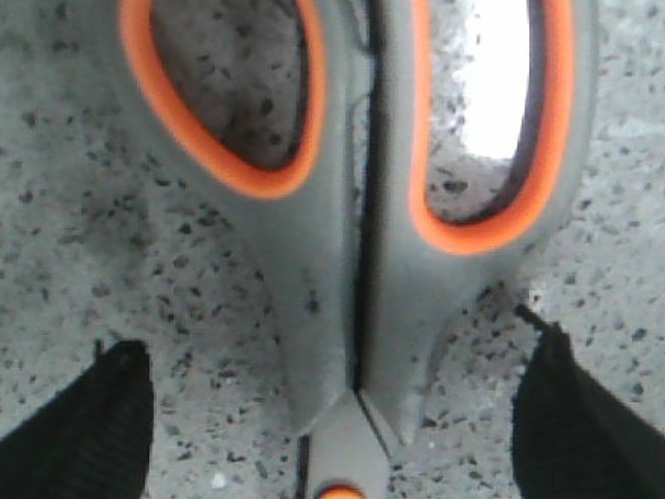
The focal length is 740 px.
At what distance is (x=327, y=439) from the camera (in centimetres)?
13.9

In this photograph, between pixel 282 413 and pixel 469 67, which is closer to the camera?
pixel 469 67

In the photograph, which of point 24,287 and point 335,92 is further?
point 24,287

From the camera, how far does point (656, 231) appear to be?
132mm

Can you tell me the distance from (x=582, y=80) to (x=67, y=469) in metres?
0.09

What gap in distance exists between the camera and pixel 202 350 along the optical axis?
14.2cm

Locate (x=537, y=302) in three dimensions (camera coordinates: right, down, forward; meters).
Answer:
(0.038, 0.010, 0.138)

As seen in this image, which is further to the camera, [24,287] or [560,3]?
[24,287]

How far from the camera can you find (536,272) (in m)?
0.14

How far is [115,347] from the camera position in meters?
0.11

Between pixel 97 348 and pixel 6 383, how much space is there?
1.9 cm

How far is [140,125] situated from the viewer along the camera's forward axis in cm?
12.2

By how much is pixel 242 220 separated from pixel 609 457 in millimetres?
66

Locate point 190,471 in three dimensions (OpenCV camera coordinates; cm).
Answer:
(-2.8, 4.3, 15.0)

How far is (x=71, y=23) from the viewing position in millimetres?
124

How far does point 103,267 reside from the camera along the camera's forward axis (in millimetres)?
138

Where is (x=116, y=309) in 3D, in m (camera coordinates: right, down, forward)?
(-0.040, 0.011, 0.140)

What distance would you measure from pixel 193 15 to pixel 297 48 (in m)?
0.02

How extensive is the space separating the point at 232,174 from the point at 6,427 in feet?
0.23

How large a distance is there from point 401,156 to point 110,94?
0.05 m

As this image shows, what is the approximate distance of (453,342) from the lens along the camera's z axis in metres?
0.14
